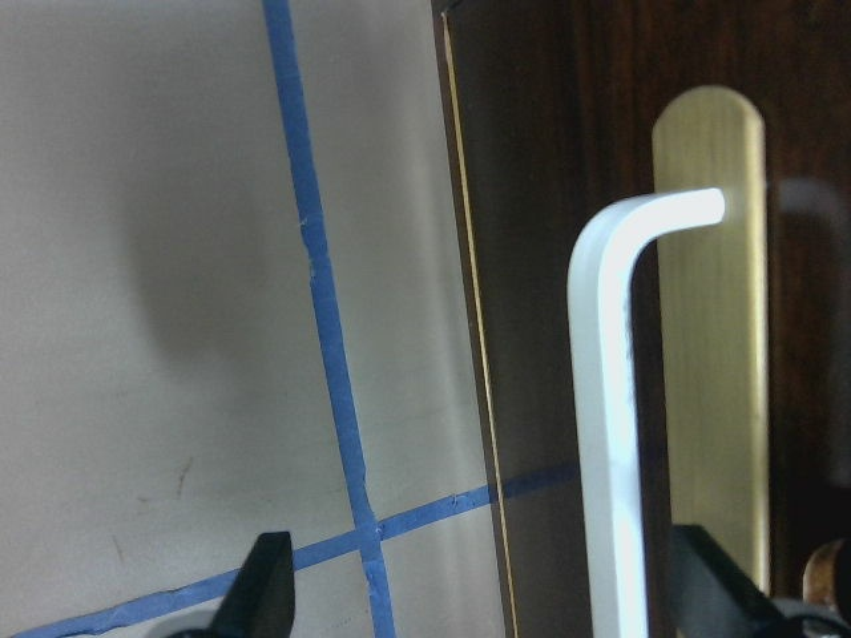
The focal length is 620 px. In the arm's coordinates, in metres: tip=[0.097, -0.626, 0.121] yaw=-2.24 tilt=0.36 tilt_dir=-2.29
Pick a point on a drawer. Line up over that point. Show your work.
Drawer: pixel (559, 200)
Spot straight below the gripper: (360, 417)
Gap right in the image ≈ 0.047 m
Gap up in the image ≈ 0.089 m
Image right, in the arm's axes = (cos(yaw), sin(yaw)) = (cos(-2.24), sin(-2.24)) = (-0.620, -0.784)
Image up, in the arm's axes = (-sin(yaw), cos(yaw)) = (0.784, -0.620)
Move = gap right × image right + gap up × image up = 0.047 × (-0.620, -0.784) + 0.089 × (0.784, -0.620) = (0.041, -0.092) m
Goal = tip + move = (0.097, -0.626) + (0.041, -0.092) = (0.138, -0.718) m
Length of the move = √(0.041² + (-0.092)²) = 0.101 m
Lined up to begin with (within 0.02 m)? 0.101 ≥ 0.02, so no
